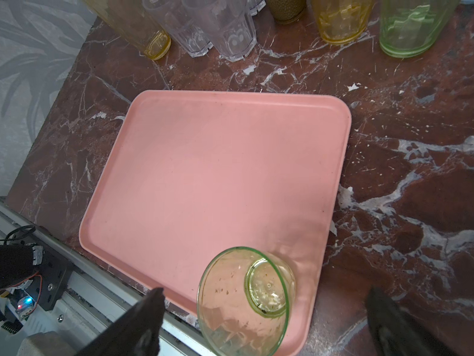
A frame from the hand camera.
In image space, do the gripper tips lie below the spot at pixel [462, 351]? no
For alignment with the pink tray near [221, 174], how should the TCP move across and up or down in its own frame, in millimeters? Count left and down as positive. 54, 31
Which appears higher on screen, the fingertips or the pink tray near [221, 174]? the pink tray near [221, 174]
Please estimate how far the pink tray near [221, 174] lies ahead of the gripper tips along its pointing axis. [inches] 7.6
